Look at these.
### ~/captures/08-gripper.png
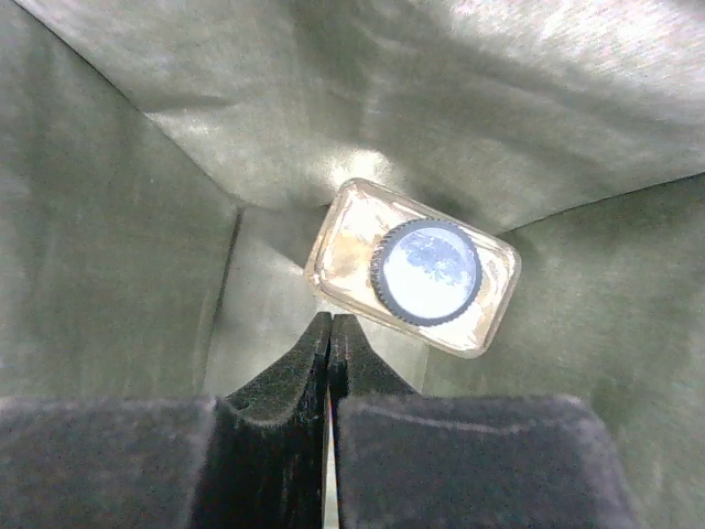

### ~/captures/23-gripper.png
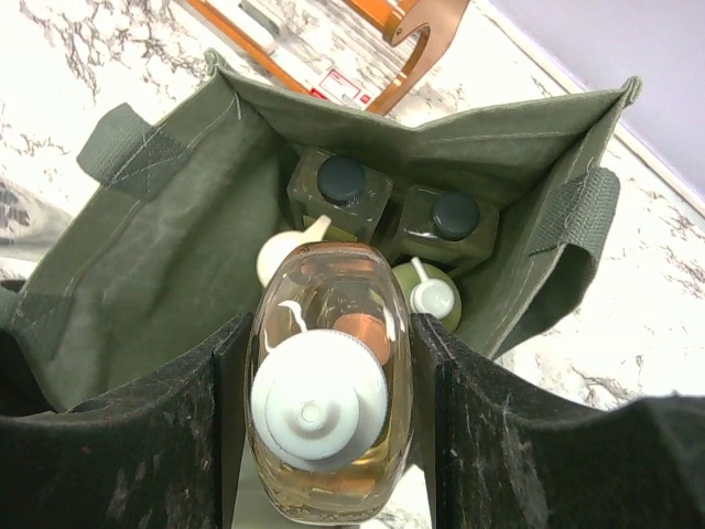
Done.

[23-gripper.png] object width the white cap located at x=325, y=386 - 3.2 cm
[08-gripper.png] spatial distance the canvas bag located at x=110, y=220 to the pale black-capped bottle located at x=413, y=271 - 11.6 cm
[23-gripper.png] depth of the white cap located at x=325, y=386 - 9.7 cm
